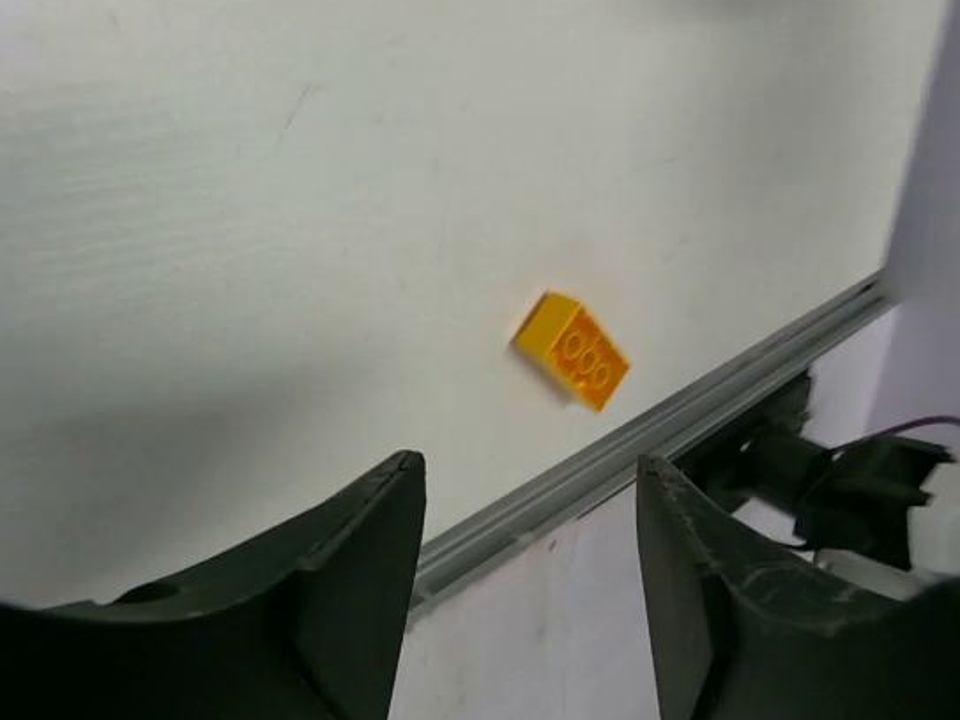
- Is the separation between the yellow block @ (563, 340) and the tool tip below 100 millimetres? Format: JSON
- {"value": false}
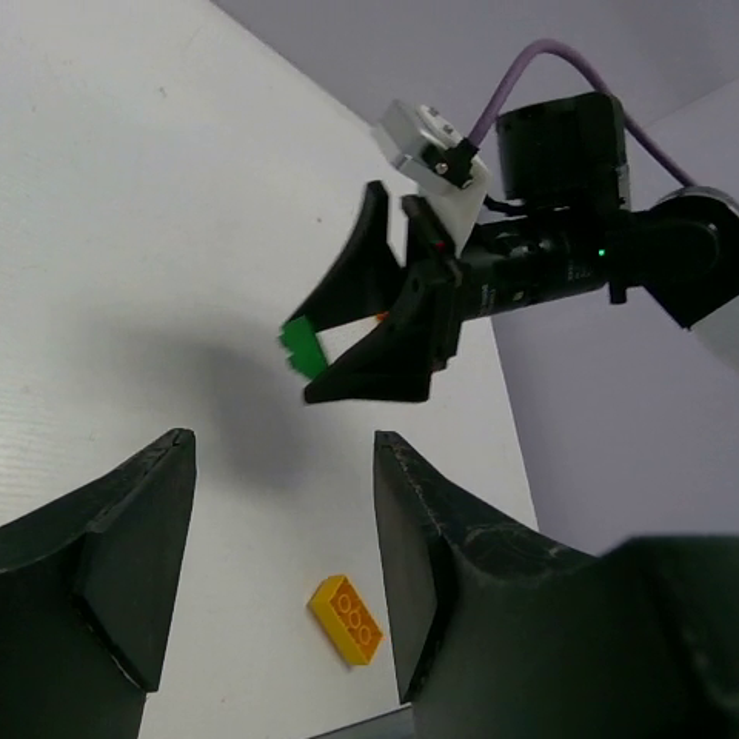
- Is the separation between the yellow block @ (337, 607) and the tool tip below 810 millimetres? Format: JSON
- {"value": true}
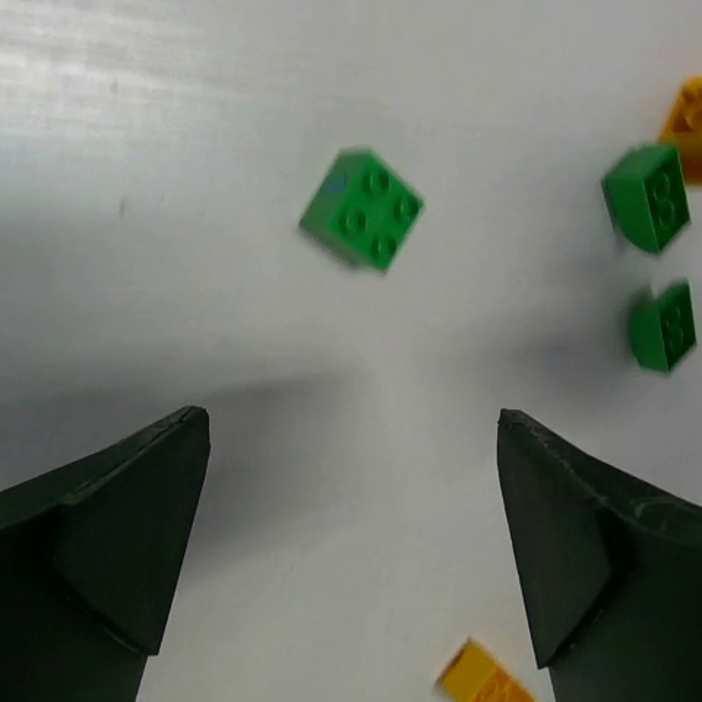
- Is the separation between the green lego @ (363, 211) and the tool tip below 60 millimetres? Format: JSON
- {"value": false}
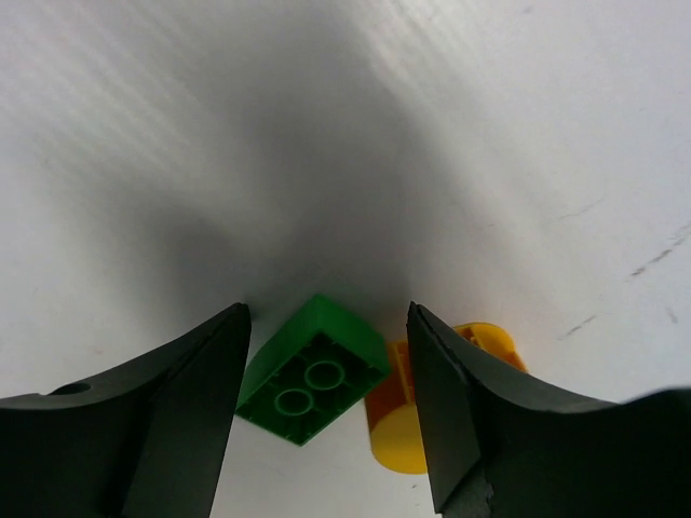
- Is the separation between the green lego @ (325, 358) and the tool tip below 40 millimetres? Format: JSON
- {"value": true}
